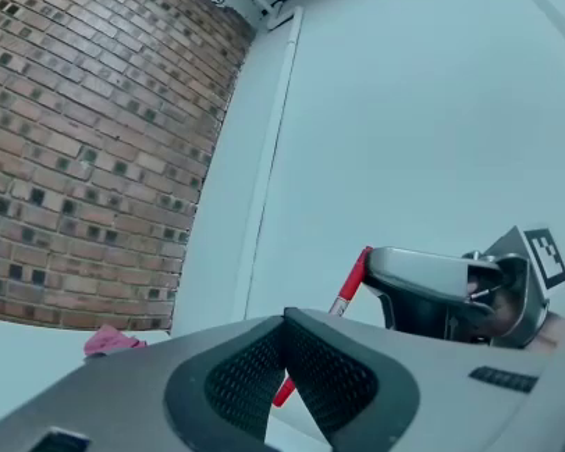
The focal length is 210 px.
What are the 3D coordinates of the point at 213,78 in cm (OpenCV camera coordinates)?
(-34.1, -73.1, 87.3)

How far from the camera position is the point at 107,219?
588 millimetres

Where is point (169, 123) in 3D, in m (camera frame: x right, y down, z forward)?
(-0.462, -0.417, 0.733)

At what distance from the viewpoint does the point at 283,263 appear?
532 mm

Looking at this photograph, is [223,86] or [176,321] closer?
[176,321]

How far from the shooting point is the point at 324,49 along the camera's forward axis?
654 millimetres

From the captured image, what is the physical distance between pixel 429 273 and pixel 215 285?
642mm

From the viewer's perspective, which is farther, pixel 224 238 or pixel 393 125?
pixel 224 238

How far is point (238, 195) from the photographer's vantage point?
70.6 cm

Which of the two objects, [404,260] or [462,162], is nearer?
[404,260]

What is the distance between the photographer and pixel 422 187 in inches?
15.12

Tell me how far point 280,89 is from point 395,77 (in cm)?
40.5

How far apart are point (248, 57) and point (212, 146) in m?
0.648

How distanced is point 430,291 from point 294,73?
0.880 meters

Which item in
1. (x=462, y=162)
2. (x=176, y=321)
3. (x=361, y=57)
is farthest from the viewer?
(x=176, y=321)

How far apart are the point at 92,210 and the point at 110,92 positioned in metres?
0.430

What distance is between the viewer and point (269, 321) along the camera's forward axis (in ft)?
0.332

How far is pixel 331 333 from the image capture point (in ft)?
0.279

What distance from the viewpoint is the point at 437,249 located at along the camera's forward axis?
1.130 feet

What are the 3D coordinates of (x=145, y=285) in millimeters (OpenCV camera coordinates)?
(-514, 232, 698)

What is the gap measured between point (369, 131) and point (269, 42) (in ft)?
3.092

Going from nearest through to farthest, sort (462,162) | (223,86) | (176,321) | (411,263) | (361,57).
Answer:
(411,263), (462,162), (361,57), (176,321), (223,86)

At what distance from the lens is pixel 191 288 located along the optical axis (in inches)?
29.22
